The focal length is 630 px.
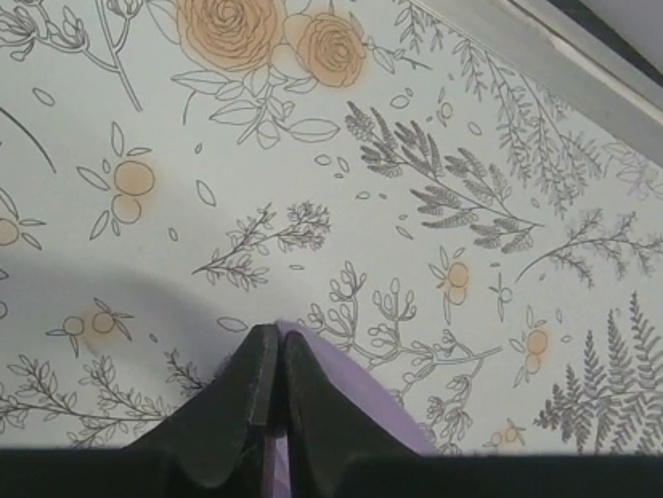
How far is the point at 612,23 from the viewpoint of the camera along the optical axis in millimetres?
320

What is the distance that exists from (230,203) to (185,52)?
5.1 centimetres

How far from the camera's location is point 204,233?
8.22 inches

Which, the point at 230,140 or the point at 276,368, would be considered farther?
the point at 230,140

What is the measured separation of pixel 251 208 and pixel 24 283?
7.7 centimetres

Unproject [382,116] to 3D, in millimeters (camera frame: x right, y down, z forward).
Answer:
(19, -51, 245)

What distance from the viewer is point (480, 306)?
27.4 cm

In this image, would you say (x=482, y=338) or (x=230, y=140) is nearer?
(x=230, y=140)

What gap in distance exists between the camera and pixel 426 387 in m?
0.260

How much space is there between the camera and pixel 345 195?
23.7cm

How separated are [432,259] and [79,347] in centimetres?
14.1

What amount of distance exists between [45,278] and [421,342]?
5.74 inches

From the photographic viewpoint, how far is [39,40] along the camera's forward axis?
18.1 centimetres

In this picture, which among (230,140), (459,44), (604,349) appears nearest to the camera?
(230,140)

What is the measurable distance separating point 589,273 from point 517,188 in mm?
63

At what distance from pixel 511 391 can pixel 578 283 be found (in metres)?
0.063

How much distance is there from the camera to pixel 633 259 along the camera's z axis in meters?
0.326

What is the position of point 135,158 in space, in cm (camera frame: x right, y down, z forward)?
(-6.2, -2.9, 19.6)

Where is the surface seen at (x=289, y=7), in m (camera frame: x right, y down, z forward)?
(-0.015, -0.085, 0.223)

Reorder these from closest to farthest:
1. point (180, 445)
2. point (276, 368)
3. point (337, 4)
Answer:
point (180, 445) < point (276, 368) < point (337, 4)

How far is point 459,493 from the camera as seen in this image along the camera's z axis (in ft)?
0.103

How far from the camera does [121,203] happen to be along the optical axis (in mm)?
194

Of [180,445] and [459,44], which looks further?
[459,44]
